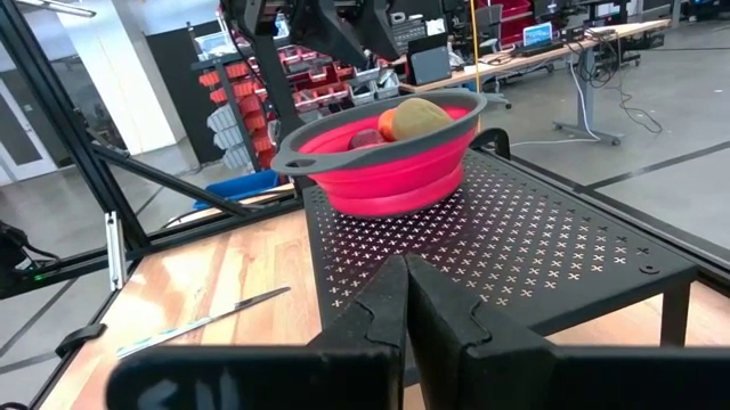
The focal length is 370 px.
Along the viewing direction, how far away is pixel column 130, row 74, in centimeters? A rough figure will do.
About 470cm from the camera.
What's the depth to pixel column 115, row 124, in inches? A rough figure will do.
That's 192in.
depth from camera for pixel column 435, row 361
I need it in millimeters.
74mm or so.
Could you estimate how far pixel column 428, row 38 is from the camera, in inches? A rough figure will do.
88in, roughly.
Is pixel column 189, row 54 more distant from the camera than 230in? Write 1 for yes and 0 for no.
0
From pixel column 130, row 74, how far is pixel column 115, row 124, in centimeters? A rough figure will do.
roughly 71cm
